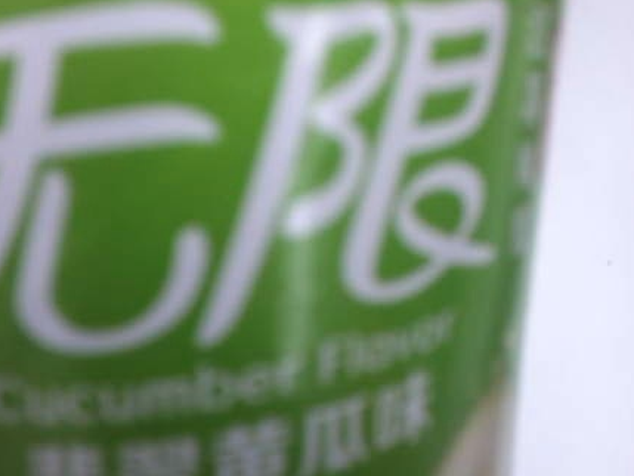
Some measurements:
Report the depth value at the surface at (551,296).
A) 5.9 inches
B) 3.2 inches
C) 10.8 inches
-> C
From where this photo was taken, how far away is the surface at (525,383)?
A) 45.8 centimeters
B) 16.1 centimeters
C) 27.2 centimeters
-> C
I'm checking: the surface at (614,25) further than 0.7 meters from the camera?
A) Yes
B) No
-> B
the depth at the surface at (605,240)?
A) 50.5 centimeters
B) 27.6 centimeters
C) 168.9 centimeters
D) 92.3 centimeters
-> B
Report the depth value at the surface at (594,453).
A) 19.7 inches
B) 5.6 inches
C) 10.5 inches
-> C
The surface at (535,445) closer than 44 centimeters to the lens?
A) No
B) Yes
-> B
